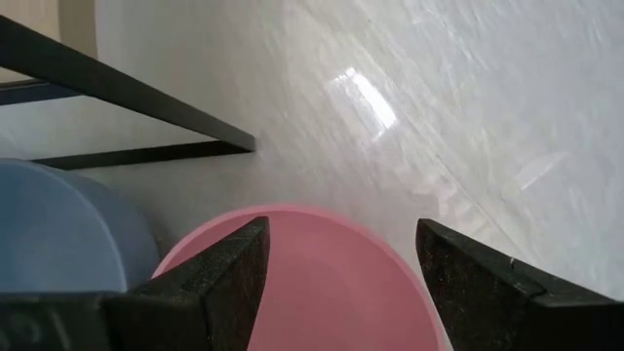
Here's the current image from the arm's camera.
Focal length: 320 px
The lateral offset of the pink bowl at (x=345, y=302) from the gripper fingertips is 10 mm right.
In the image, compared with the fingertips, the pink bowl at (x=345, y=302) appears lower.
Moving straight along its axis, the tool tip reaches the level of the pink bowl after 72 mm.
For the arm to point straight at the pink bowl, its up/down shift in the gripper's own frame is 97 mm down.
